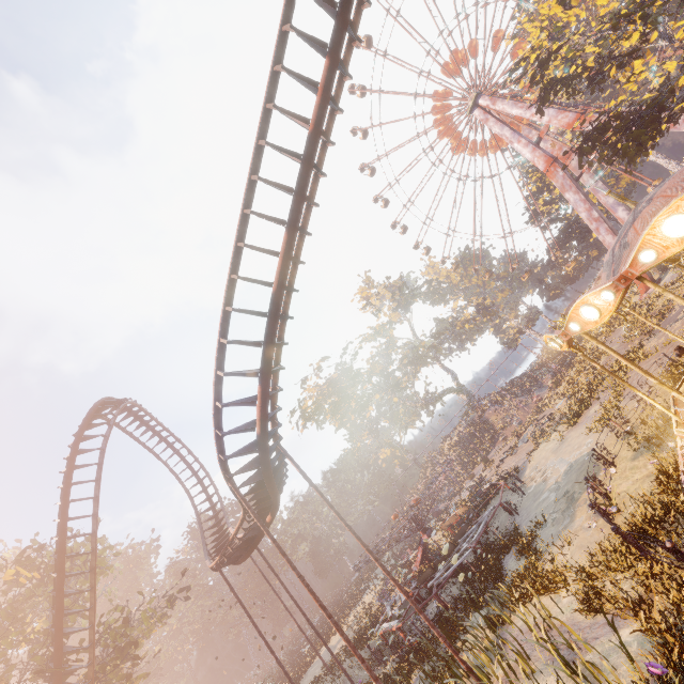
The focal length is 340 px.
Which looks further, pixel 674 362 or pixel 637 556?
pixel 674 362

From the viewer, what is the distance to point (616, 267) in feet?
27.1

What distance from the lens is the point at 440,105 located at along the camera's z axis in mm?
44031

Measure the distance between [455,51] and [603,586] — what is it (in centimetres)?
5148

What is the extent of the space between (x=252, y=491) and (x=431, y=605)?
1366 cm

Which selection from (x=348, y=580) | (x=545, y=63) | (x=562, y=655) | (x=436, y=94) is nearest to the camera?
(x=562, y=655)

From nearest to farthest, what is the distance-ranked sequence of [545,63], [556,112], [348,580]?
[545,63]
[556,112]
[348,580]

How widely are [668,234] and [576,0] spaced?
1156 inches

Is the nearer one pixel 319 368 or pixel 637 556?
pixel 637 556

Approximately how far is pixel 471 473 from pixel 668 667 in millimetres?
36961

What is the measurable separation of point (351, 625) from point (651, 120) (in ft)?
142

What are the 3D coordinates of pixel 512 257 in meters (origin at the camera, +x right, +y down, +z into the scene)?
(39.16, -19.52, 78.56)

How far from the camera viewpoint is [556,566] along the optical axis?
11.6 meters

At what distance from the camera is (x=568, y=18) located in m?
22.2

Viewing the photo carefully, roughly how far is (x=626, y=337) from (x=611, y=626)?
26599 millimetres

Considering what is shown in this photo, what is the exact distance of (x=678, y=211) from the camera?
561 centimetres

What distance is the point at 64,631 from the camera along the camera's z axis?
17344mm

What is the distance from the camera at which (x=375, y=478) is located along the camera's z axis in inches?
3125

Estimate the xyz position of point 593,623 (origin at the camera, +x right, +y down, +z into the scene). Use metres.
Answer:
(6.29, 7.04, 8.55)

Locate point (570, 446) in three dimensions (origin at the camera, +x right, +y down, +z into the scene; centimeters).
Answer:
(1303, 595, 1953)

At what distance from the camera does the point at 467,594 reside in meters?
15.5

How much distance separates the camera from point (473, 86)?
133 feet

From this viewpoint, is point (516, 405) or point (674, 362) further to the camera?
point (516, 405)
